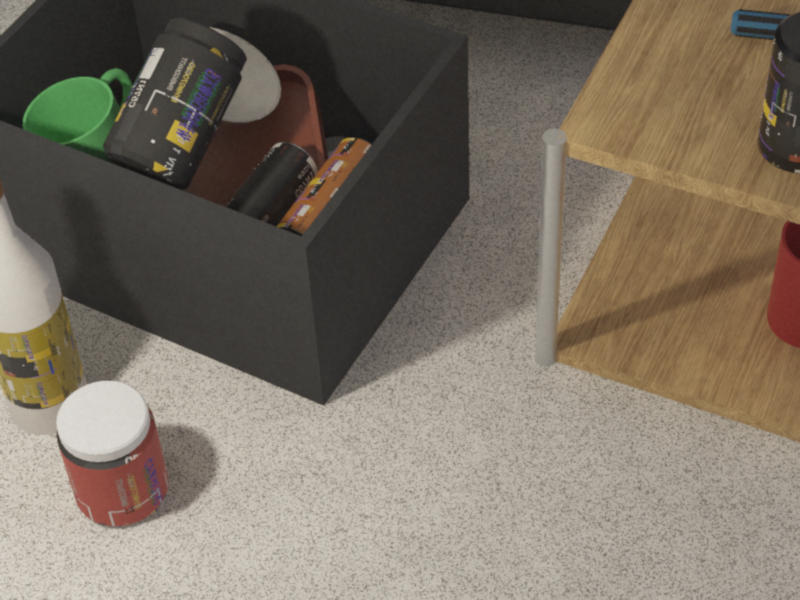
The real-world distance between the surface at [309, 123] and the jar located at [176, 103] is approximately 0.20 meters.
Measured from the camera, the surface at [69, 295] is 1.76 meters away.
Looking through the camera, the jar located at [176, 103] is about 1.59 meters away.
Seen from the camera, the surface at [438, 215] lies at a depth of 1.76 meters.
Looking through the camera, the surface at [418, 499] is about 1.59 meters away.
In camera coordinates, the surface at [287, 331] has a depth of 1.60 meters.
